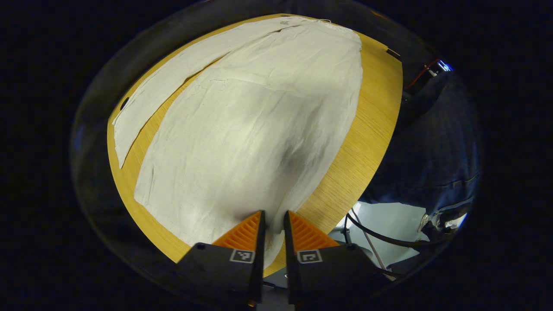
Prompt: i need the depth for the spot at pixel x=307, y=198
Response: 151 mm

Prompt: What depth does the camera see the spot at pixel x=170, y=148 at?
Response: 164 mm

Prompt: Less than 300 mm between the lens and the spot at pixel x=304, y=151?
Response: yes

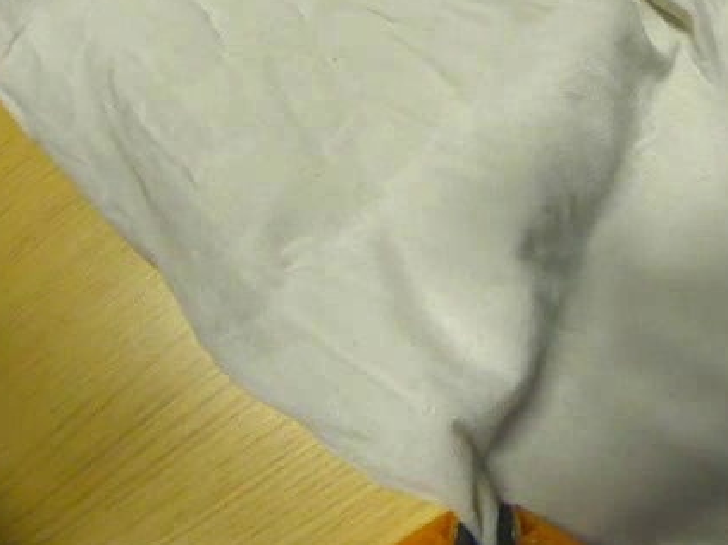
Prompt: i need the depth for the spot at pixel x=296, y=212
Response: 165 mm

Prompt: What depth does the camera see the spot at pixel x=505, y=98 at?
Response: 163 mm

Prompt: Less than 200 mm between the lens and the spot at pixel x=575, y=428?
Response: yes

